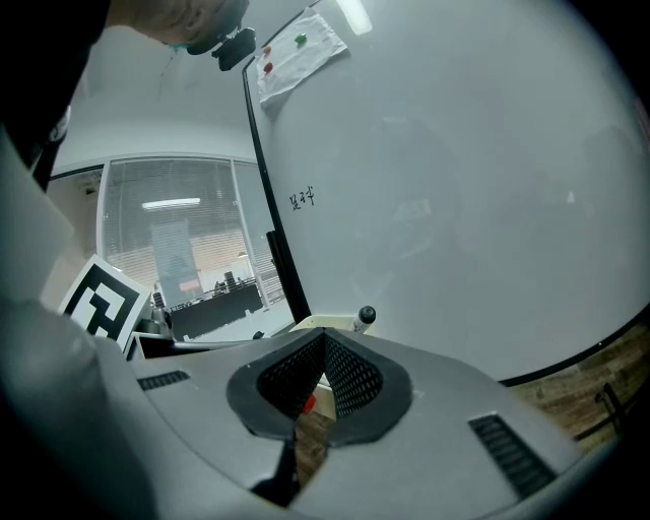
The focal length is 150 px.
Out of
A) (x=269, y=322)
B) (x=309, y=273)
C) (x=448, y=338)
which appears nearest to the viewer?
(x=448, y=338)

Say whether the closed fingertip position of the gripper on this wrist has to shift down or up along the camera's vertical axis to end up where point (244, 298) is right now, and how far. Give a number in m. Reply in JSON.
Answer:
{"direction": "down", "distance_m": 0.293}

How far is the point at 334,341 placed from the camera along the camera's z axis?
9.1 centimetres

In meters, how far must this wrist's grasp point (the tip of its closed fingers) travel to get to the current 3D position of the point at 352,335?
0.028

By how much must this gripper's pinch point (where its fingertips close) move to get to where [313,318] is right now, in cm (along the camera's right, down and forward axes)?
(-1.5, 5.1, 14.6)

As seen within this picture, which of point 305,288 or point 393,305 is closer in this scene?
point 393,305

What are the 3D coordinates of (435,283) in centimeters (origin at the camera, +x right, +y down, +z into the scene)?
(11.9, 2.8, 14.5)

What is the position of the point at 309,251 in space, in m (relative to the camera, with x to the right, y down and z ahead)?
(-0.026, -0.010, 0.232)

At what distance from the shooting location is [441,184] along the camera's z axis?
4.81 inches

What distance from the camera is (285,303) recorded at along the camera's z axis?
1313 mm

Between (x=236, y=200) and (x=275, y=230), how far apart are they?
139.9cm

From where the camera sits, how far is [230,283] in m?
1.163

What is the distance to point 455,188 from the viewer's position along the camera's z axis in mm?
115

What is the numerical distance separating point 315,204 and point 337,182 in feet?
0.146

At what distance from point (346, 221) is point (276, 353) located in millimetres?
161

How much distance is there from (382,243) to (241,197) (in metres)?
1.594

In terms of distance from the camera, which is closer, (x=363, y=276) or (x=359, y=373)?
(x=359, y=373)

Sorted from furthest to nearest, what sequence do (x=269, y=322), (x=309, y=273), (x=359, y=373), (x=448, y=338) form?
1. (x=269, y=322)
2. (x=309, y=273)
3. (x=448, y=338)
4. (x=359, y=373)

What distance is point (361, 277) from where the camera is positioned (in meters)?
0.194

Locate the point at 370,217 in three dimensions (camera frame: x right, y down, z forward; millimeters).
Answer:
(51, -47, 171)

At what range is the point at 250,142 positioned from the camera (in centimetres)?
148.1

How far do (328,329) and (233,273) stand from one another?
135.8 centimetres

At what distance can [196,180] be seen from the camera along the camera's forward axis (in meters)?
1.059

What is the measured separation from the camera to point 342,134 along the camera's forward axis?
0.163 meters

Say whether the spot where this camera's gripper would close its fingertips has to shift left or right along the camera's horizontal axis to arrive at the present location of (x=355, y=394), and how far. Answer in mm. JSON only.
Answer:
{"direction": "right", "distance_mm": 23}

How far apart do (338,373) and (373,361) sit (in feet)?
0.102
